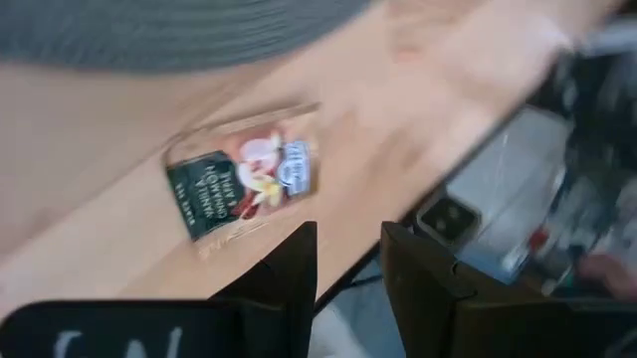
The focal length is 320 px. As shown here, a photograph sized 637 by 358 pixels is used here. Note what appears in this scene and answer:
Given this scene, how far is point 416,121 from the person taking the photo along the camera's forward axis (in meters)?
0.243

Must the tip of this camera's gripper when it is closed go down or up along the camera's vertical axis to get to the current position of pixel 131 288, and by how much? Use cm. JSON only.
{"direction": "down", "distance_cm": 3.2}

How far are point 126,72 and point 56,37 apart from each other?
2.0 centimetres

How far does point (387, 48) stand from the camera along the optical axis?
7.28 inches

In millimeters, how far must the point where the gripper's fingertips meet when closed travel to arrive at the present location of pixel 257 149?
67

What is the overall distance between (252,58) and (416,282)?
0.109m

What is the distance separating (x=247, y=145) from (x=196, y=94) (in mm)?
31

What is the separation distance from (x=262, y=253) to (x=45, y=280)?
0.343ft

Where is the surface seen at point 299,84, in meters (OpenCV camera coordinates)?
(-0.011, -0.048, 0.157)

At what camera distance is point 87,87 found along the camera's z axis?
0.104m

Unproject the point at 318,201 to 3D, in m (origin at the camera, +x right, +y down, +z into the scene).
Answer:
(-0.002, 0.013, 0.212)

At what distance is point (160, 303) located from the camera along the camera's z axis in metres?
0.036

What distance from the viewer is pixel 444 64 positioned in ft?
0.757

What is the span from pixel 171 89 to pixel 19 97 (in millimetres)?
43

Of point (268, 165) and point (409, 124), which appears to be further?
point (409, 124)

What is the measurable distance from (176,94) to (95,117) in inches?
1.12

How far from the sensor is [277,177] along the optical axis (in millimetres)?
165

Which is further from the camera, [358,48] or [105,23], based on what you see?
[358,48]

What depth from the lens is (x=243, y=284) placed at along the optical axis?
64mm

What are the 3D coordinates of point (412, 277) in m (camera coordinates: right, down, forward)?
(0.022, 0.023, 0.077)

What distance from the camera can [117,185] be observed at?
12.5cm

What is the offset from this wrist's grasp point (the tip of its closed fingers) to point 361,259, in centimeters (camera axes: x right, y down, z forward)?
(2.7, 5.1, 18.5)

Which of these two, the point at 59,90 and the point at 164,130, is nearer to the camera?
the point at 59,90

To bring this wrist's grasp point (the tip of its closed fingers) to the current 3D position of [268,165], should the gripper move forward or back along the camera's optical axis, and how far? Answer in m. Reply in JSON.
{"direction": "forward", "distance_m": 0.049}

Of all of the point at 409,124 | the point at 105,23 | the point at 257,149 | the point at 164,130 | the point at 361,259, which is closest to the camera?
the point at 105,23

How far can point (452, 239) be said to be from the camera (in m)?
0.277

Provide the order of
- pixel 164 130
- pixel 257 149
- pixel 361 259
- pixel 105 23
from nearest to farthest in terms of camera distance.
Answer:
1. pixel 105 23
2. pixel 164 130
3. pixel 257 149
4. pixel 361 259
